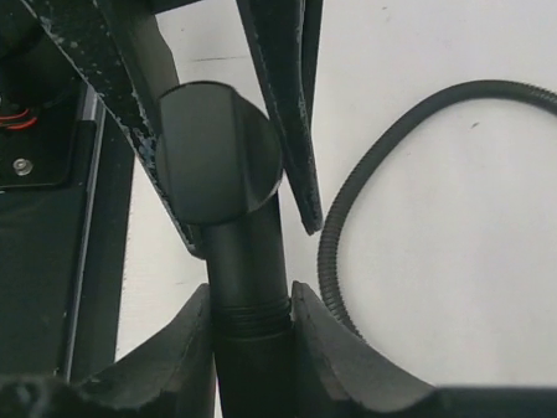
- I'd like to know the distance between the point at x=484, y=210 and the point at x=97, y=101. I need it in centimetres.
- 32.1 cm
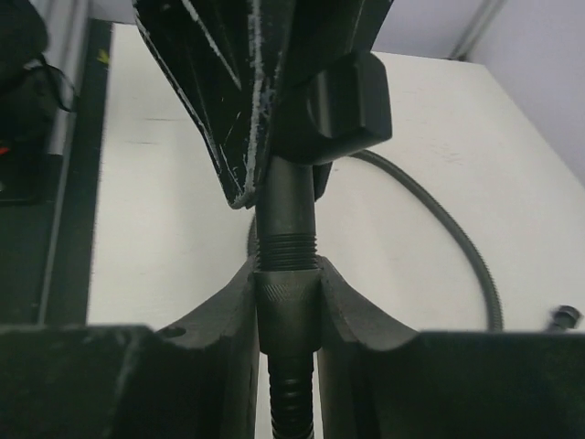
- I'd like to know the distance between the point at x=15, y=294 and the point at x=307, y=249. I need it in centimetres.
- 28.6 cm
